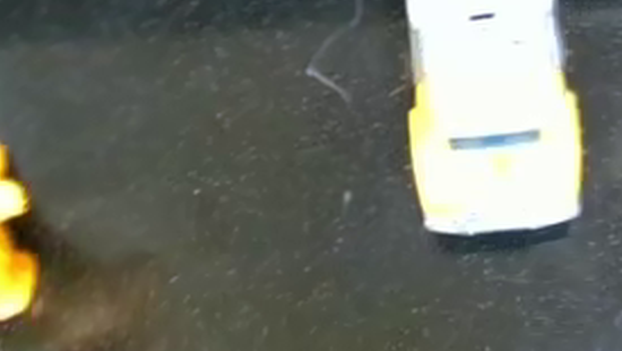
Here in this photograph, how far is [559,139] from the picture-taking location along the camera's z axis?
0.24 m

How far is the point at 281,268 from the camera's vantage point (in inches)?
11.77

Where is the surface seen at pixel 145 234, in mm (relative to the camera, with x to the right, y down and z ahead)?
(-66, 24, 319)

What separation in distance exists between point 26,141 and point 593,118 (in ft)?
0.81

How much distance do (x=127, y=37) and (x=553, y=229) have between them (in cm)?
20.9

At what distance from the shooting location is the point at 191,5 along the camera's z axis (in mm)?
350

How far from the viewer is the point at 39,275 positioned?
0.33 m

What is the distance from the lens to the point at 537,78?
0.748 feet

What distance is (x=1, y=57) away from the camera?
1.201 ft

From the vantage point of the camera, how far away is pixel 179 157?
0.33m

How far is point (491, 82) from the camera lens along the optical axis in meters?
0.23

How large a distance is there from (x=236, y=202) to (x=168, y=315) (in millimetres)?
52

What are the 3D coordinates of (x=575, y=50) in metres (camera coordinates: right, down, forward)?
(0.112, -0.053, 0.297)

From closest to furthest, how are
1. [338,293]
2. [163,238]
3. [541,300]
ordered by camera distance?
[541,300], [338,293], [163,238]

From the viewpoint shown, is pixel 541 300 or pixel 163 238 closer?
pixel 541 300

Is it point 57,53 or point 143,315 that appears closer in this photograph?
point 143,315

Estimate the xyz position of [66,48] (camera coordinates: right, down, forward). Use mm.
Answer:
(-108, -57, 359)

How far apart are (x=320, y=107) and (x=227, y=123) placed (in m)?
0.04

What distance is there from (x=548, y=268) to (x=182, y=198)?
6.04 inches

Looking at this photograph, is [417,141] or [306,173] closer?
[417,141]

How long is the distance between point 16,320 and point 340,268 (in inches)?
5.31

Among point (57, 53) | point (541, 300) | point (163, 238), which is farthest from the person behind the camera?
point (57, 53)

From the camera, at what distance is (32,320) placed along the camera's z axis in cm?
32.0
